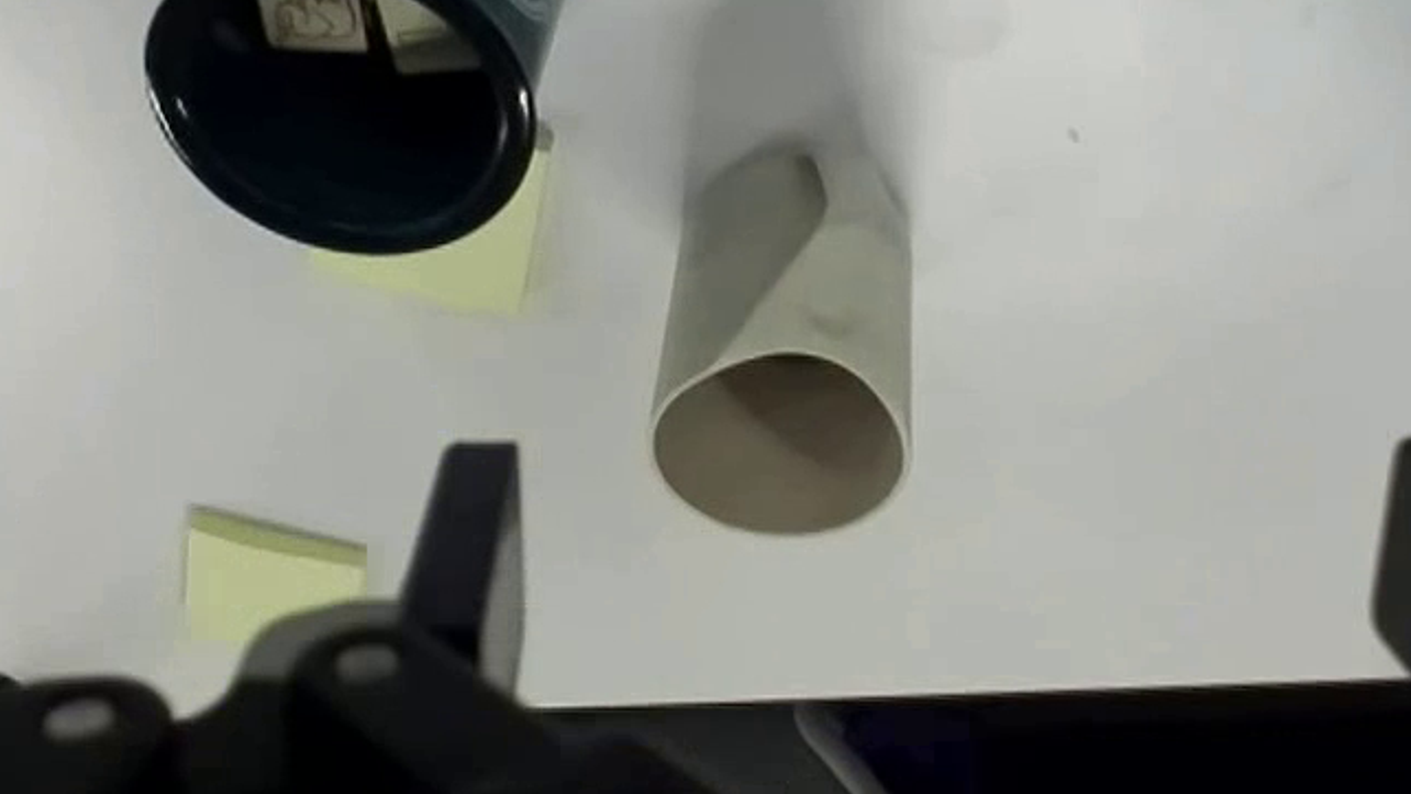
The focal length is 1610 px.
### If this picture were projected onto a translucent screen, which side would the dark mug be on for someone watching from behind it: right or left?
right

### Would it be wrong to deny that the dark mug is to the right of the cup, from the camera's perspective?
no

